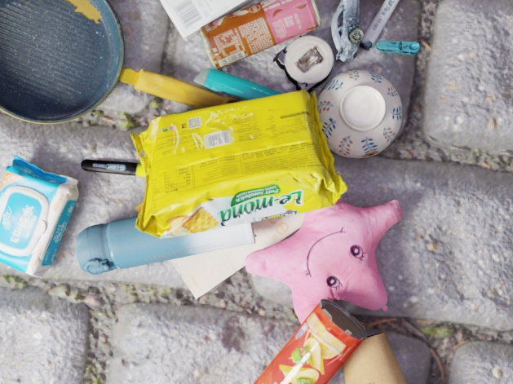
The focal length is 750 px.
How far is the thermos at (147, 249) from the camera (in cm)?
92.9
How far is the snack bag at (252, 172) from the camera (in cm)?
89.6
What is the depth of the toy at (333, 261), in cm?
92.5
